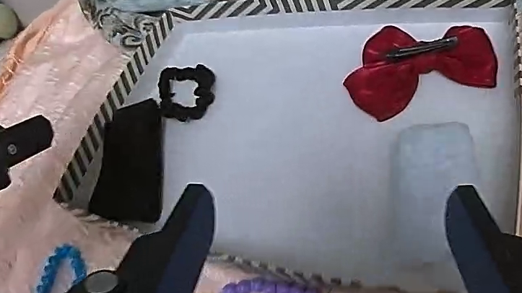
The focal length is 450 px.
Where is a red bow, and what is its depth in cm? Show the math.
Location: (381, 87)
Edge pixels: (344, 86), (490, 41)
Span in the image = √((490 - 344)² + (86 - 41)²) = 153 px
Real span ≈ 11.2 cm
Distance from the camera = focal length × real span / span in the image = 450 × 11.2 / 153 = 32.9 cm
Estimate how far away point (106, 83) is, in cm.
43.5
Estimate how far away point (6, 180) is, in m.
0.147
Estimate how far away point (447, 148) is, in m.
0.239
